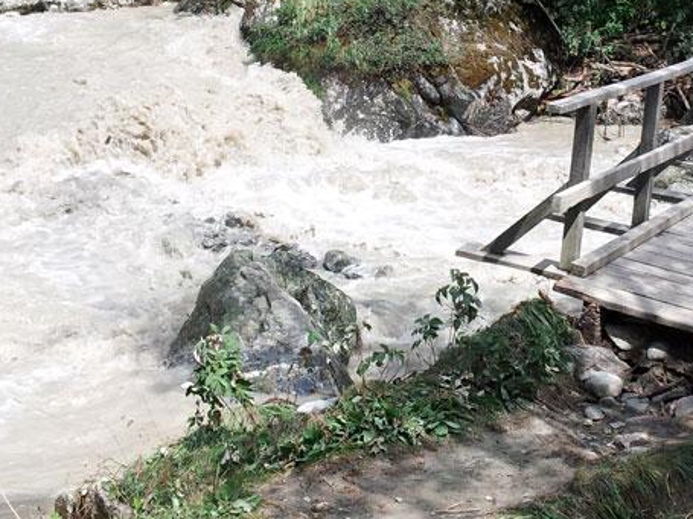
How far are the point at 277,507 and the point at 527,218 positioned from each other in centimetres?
301

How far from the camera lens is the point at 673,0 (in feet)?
45.7

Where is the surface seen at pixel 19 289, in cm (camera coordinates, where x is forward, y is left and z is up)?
(890, 258, -22)

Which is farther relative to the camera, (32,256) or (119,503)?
(32,256)

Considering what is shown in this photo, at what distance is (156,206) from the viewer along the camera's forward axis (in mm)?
10796

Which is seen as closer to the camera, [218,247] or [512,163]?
[218,247]

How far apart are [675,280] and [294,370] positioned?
2.53 metres

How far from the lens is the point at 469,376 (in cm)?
528

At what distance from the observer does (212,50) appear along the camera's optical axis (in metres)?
14.8

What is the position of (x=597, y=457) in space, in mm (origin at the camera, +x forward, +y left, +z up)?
(4715, -1131, -890)

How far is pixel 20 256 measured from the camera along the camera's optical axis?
31.8 ft

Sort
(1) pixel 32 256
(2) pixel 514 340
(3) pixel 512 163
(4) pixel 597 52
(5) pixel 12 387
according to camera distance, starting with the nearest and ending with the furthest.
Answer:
1. (2) pixel 514 340
2. (5) pixel 12 387
3. (1) pixel 32 256
4. (3) pixel 512 163
5. (4) pixel 597 52

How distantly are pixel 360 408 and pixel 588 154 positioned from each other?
262 cm

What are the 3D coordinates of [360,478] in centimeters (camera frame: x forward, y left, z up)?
(441, -7, -88)

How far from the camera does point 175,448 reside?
15.7ft

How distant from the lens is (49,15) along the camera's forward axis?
16265 mm

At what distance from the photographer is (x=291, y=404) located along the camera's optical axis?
5.25 meters

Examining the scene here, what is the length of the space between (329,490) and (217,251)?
5563mm

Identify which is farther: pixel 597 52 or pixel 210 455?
pixel 597 52

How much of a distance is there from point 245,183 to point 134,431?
213 inches

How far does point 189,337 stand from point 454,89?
6865 mm

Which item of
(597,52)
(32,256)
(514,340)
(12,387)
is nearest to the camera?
(514,340)

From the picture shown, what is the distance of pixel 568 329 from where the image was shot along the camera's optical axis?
20.0 ft
